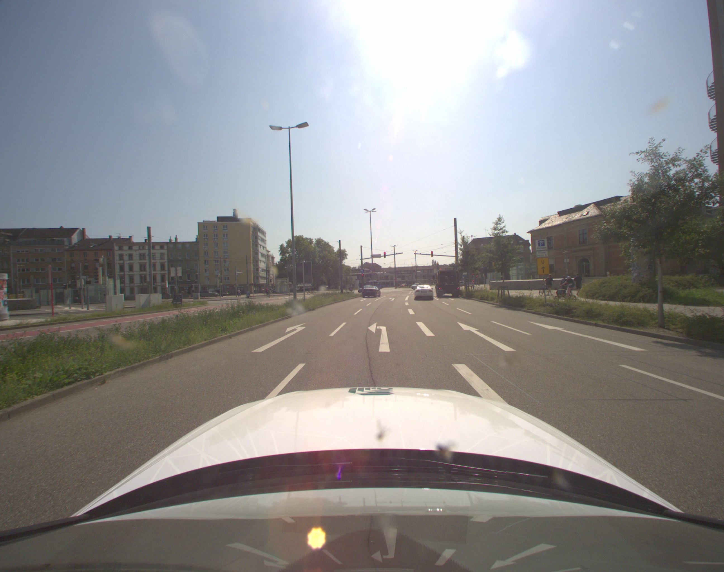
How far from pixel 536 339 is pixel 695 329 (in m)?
3.52

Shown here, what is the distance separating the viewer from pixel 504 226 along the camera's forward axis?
19.7m

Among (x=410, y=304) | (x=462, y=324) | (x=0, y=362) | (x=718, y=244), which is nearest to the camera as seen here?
(x=0, y=362)

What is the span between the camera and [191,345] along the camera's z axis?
6731 millimetres

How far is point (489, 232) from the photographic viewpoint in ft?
66.5

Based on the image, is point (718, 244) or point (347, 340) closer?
point (347, 340)

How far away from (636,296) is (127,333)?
72.8ft

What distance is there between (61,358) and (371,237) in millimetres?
43879

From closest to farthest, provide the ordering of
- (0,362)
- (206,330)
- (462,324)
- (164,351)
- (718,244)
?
(0,362), (164,351), (206,330), (462,324), (718,244)

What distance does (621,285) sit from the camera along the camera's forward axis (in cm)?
1613

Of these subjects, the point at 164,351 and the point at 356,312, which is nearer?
the point at 164,351

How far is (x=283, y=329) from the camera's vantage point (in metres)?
9.84

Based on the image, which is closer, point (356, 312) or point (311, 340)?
point (311, 340)

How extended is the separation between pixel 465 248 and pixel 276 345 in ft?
92.2

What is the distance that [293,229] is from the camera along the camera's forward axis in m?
18.0

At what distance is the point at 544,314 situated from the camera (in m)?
12.7

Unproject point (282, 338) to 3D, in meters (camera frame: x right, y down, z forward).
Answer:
(-2.52, 1.58, 8.03)

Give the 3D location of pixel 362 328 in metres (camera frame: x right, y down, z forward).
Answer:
(-0.18, 1.56, 9.78)

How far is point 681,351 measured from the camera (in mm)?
5840

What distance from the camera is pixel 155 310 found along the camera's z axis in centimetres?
1951

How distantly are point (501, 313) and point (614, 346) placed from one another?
7.63 meters

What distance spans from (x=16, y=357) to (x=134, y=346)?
61.2 inches

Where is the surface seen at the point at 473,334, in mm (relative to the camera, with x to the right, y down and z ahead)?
(3221, 1495, 8218)
